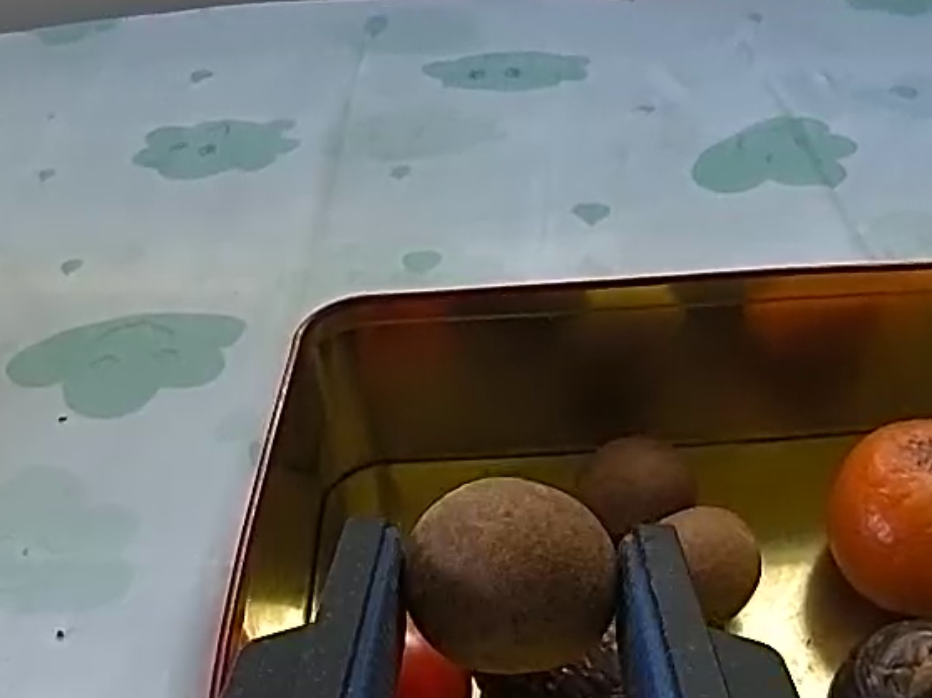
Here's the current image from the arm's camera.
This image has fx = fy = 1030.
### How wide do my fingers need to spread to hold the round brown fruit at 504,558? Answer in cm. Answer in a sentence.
My estimate is 2.4 cm.

